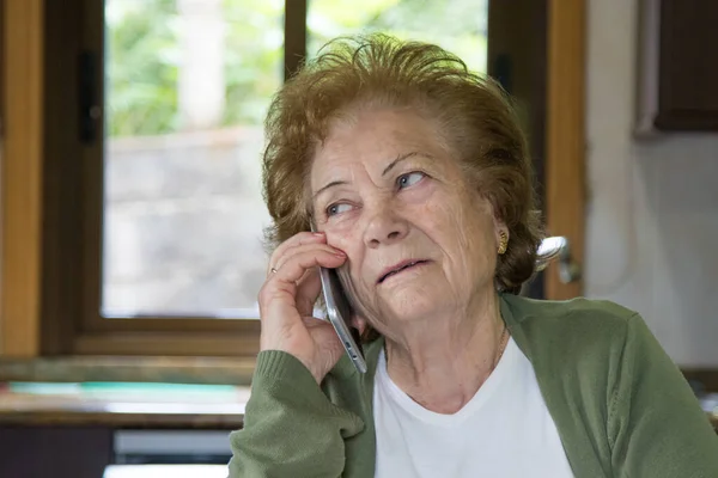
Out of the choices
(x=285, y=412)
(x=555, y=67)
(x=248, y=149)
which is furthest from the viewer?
(x=248, y=149)

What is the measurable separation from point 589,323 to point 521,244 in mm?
189

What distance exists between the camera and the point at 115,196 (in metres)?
3.09

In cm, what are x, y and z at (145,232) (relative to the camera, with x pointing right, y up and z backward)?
(-64, 2, -312)

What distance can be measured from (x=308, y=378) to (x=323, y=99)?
1.24 feet

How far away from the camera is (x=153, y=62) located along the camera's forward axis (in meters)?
3.09

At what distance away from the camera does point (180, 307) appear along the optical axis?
9.83ft

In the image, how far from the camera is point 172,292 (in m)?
3.05

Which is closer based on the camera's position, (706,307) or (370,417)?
(370,417)

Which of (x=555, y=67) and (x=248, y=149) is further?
(x=248, y=149)

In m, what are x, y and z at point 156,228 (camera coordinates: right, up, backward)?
(-0.62, 0.03, -3.17)

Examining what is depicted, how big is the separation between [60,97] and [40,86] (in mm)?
90

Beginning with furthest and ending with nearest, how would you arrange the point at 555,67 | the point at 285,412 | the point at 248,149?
the point at 248,149 > the point at 555,67 > the point at 285,412

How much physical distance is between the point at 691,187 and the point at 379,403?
155 cm

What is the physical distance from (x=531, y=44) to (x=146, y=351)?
1322 millimetres

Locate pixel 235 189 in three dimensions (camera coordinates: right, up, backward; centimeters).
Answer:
(-37, 15, -309)

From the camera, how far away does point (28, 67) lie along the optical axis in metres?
2.66

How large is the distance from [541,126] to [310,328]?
1.48m

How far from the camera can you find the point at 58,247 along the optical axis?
9.00 feet

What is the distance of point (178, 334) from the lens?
2830mm

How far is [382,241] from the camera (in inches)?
51.8

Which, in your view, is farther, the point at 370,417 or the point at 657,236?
the point at 657,236

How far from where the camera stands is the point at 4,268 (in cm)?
266
